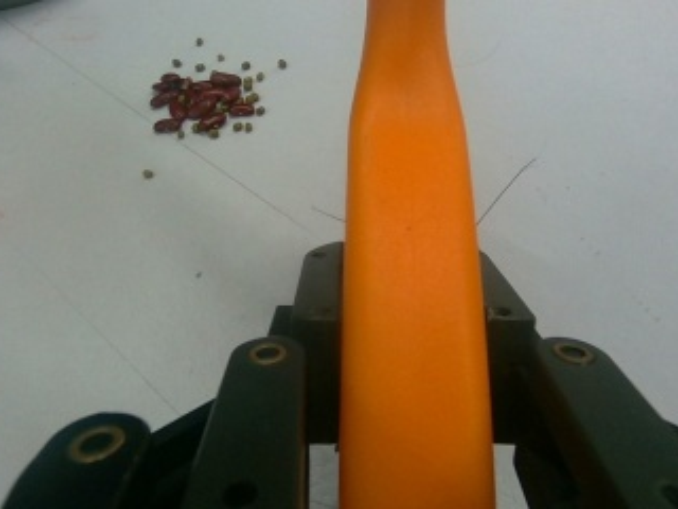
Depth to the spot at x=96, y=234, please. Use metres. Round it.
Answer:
0.22 metres.
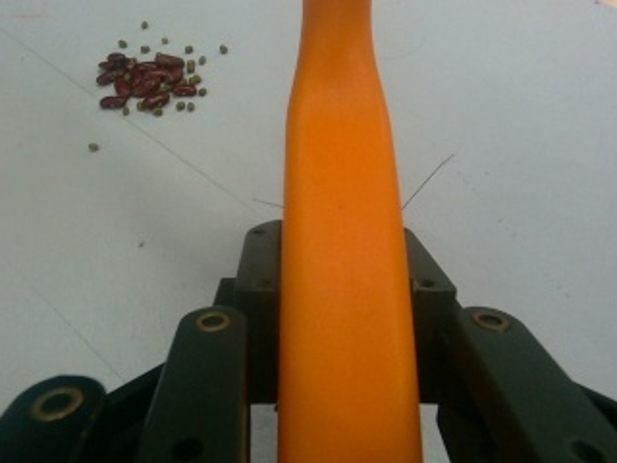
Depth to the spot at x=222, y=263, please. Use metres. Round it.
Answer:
0.19 metres.
